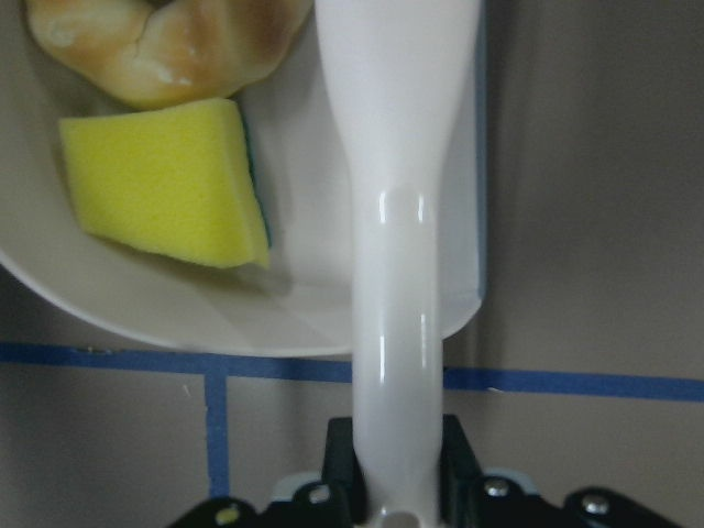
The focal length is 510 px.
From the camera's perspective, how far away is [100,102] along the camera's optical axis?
0.630 feet

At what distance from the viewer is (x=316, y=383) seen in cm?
22.0

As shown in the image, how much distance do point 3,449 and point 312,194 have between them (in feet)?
0.652

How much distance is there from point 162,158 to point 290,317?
3.01 inches

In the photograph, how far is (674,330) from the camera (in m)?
0.201

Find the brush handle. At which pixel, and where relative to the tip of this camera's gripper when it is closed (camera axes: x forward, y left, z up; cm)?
(400, 275), offset (-3.0, 0.0, 5.5)

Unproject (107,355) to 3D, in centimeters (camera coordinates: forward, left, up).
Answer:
(22.7, 10.9, -4.0)

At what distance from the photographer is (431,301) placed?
0.435ft

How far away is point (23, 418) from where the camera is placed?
0.784 ft

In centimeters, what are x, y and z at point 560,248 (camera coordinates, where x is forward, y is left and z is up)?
(19.7, -8.0, 0.7)

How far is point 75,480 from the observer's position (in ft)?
0.803

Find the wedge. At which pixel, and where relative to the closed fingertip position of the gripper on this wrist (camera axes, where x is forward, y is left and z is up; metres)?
[166, 183], offset (0.014, 0.076, 0.086)

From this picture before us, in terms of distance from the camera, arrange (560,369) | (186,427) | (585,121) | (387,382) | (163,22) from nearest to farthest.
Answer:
(387,382)
(163,22)
(585,121)
(560,369)
(186,427)

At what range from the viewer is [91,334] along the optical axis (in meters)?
0.225

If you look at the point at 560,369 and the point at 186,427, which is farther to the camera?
the point at 186,427

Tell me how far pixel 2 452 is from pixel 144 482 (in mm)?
72

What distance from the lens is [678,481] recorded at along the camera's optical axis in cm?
21.6

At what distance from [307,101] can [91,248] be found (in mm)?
95
